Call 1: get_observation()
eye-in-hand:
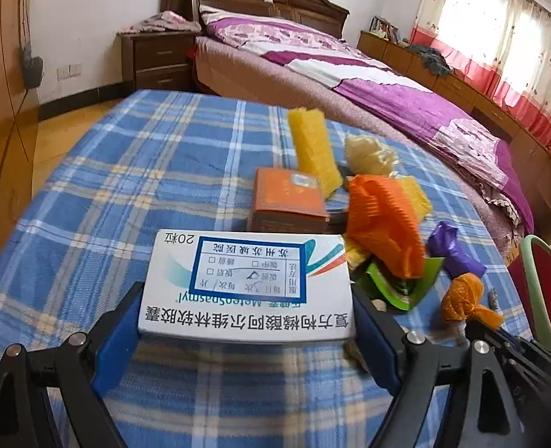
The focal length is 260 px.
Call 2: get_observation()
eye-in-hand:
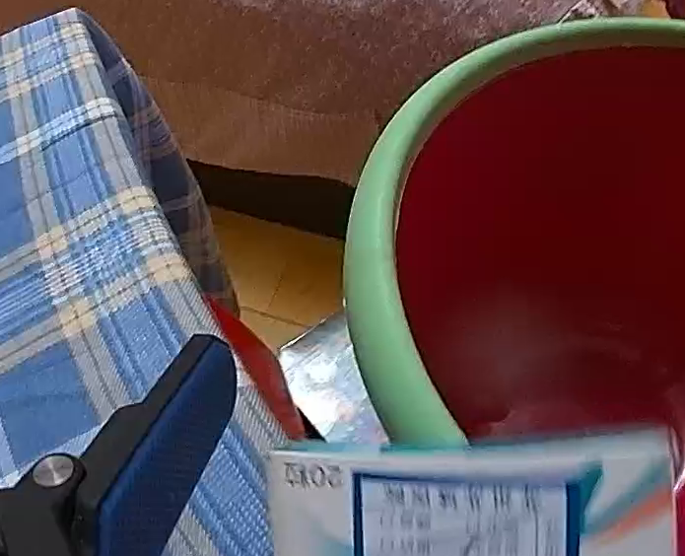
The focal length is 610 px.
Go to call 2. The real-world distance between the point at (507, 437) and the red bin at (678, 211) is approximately 171 millimetres.
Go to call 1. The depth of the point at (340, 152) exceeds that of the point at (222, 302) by 228 millimetres.
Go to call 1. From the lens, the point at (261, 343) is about 90 millimetres away.
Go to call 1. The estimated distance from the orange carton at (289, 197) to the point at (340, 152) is 204 millimetres.
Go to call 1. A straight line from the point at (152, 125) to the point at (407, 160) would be 383 millimetres long.
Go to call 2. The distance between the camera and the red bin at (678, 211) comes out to 294 millimetres.
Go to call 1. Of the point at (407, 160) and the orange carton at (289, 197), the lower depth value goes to the orange carton at (289, 197).
